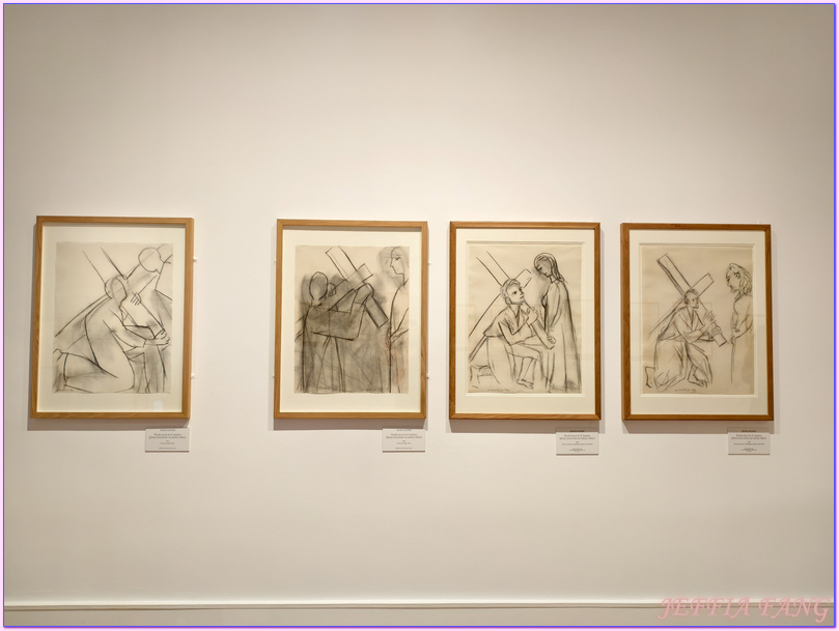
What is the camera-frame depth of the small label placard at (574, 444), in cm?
243.4
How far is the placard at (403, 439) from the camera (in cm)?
240.7
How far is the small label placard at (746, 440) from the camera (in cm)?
246.2
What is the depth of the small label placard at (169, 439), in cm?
237.0
